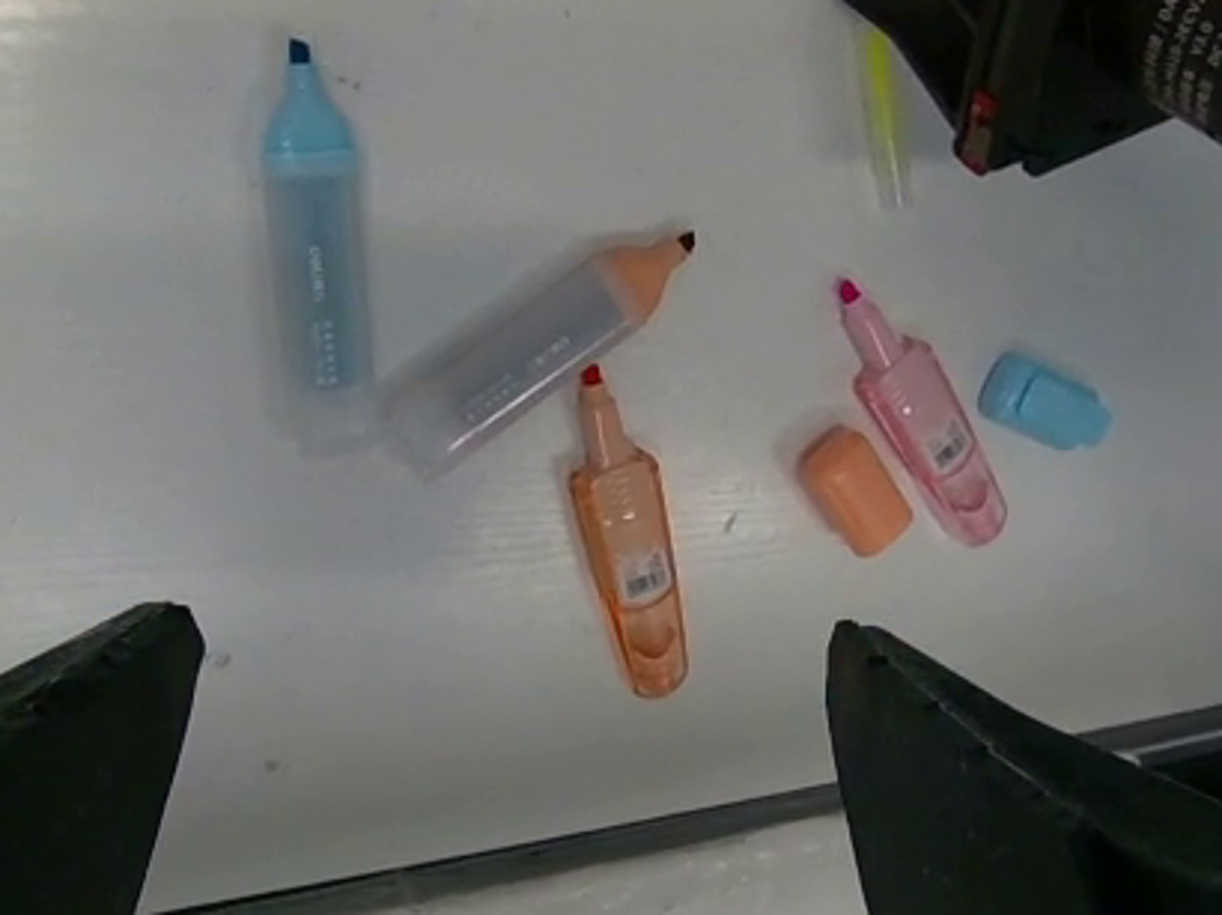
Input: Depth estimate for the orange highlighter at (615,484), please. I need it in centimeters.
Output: 34.6 cm.
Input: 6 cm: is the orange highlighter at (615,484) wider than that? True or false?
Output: False.
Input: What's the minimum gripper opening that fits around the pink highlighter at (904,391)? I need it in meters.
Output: 0.026 m.
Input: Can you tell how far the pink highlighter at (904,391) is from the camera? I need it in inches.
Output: 14.7 in.
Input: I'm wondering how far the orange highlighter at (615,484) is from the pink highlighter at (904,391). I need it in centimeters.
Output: 10.2 cm.
